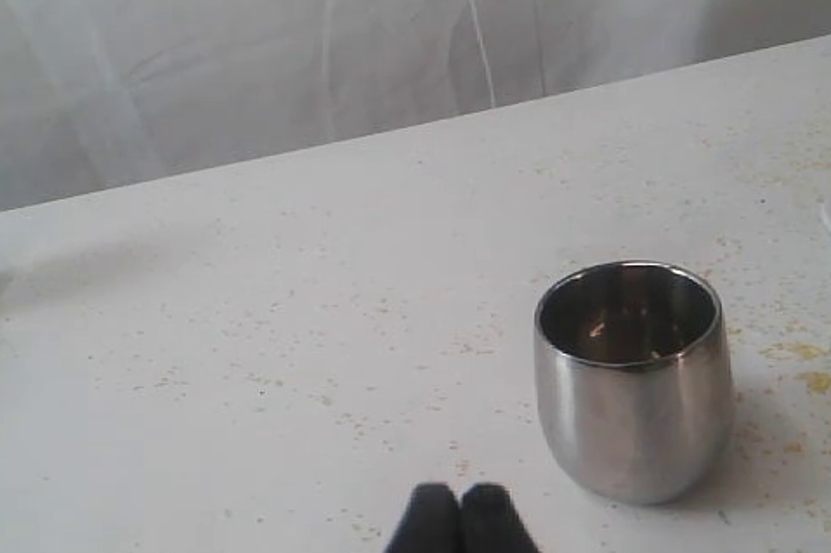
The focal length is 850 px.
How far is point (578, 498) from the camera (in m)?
0.33
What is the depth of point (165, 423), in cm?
42.1
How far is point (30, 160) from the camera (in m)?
0.78
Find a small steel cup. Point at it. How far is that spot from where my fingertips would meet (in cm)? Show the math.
Where the fingertips would meet: pixel (458, 546), depth: about 12.0 cm
Small steel cup: pixel (609, 434), depth: about 29.7 cm
Ahead = object depth - fingertip depth = 29.7 - 12.0 = 17.7 cm
Right of the fingertips: about 5.5 cm
Down from the fingertips: about 0.8 cm
Straight-line distance = sqrt(ahead^2 + right^2 + down^2) = sqrt(17.7^2 + 5.5^2 + 0.8^2) = 18.6 cm
